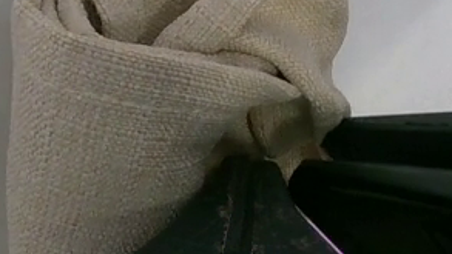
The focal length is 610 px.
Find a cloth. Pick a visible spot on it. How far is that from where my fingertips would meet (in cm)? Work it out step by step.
Where the fingertips would meet: at (250, 168), depth ≈ 14.9 cm
Cloth: at (158, 66), depth ≈ 9.9 cm
Forward = object depth - fingertip depth = 9.9 - 14.9 = -5.0 cm
Right of the fingertips ≈ -1.3 cm
Down from the fingertips ≈ -2.2 cm
Straight-line distance = √(forward² + right² + down²) = √((-5.0)² + (-1.3)² + (-2.2)²) = 5.6 cm
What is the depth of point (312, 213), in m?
0.135
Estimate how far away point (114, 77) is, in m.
0.097
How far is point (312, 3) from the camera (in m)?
0.131
